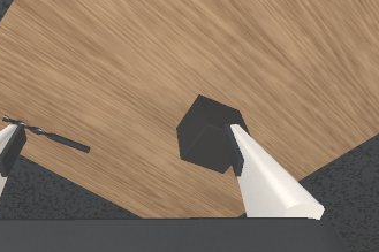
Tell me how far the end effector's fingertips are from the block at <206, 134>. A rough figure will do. 11 centimeters
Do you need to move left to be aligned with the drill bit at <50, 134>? yep
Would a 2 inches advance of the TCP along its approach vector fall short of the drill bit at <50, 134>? yep
